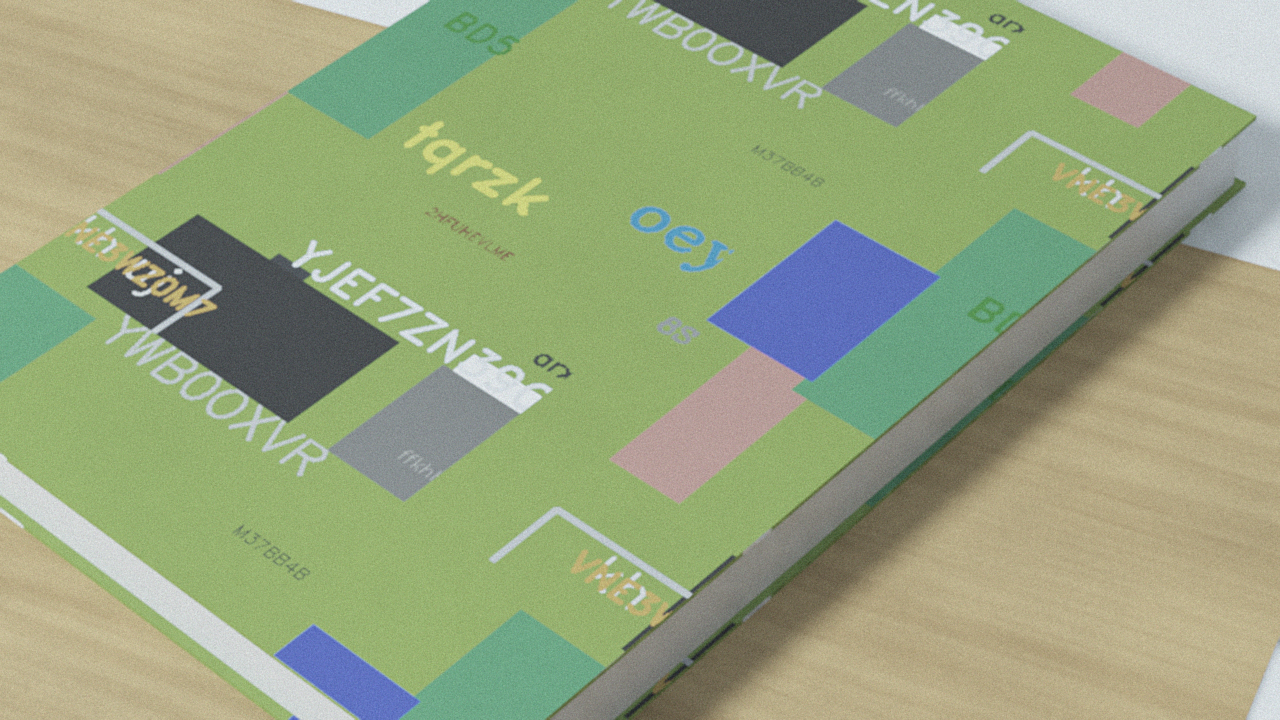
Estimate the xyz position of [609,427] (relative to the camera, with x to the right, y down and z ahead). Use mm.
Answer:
(-5, 11, 461)

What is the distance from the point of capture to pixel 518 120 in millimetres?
519

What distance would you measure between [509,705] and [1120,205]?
5.95 inches

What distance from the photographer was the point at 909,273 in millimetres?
487

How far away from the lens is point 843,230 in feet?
1.624

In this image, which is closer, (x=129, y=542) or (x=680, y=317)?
(x=129, y=542)

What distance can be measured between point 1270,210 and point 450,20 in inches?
6.16

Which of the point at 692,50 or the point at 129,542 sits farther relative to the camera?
the point at 692,50

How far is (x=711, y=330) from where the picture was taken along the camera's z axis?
1.566 feet

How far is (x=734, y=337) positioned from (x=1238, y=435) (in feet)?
0.283

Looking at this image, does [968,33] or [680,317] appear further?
[968,33]

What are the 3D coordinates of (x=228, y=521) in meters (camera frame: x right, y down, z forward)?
(-0.064, 0.025, 0.448)

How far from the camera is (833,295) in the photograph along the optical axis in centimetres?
48.3

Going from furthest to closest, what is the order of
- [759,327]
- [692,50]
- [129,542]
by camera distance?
[692,50]
[759,327]
[129,542]

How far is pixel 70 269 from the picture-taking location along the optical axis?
1.614ft

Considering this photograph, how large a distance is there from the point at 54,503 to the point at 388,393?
0.185ft

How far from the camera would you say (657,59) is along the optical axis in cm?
53.2

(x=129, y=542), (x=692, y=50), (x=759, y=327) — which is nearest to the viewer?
(x=129, y=542)

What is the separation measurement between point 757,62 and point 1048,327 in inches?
3.10

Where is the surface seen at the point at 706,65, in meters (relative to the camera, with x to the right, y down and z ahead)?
(0.012, -0.054, 0.530)

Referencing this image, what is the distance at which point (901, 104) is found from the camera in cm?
52.0

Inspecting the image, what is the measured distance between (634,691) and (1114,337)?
0.382ft

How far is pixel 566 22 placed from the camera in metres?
0.541
